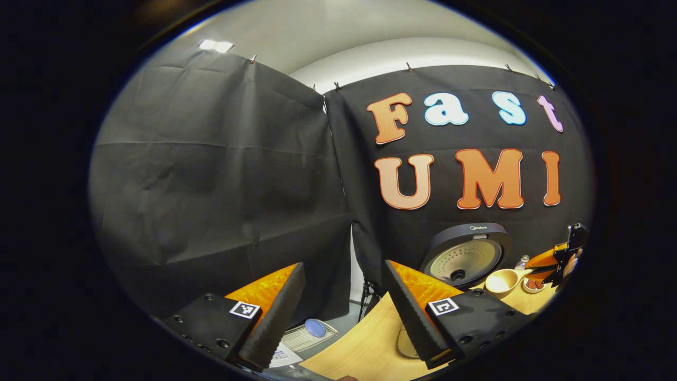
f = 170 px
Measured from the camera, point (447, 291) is 3.0 in away.
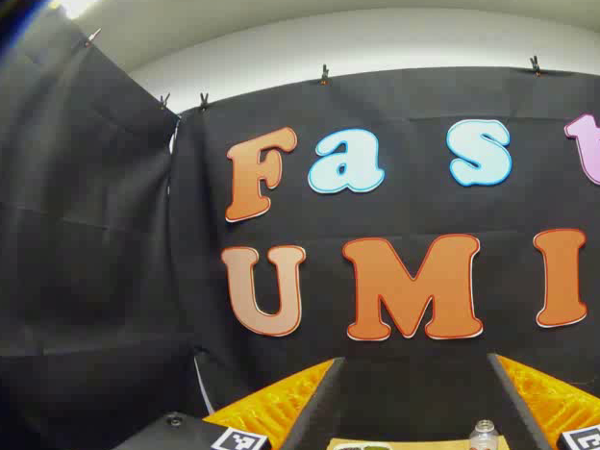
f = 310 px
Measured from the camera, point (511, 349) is 23.3 in away.
